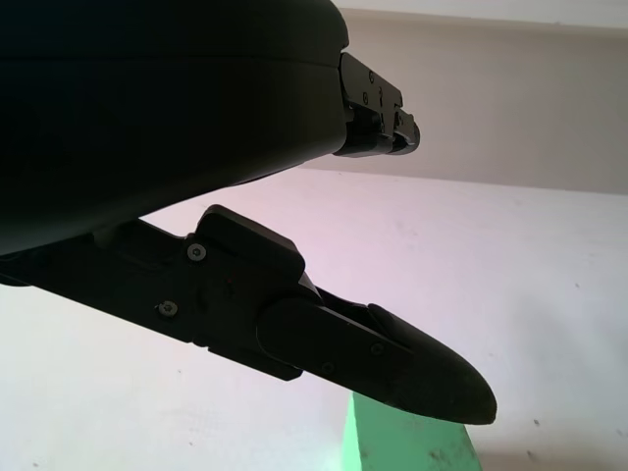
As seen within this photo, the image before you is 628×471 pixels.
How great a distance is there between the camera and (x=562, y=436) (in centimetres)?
20.8

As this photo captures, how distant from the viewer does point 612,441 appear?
0.206 metres

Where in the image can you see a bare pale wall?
[510, 88]

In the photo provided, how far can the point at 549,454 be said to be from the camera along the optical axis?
199 millimetres

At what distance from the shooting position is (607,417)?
218mm

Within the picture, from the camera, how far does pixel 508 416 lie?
218 millimetres

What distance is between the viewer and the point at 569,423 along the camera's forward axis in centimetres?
21.4

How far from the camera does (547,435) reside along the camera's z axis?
209 millimetres
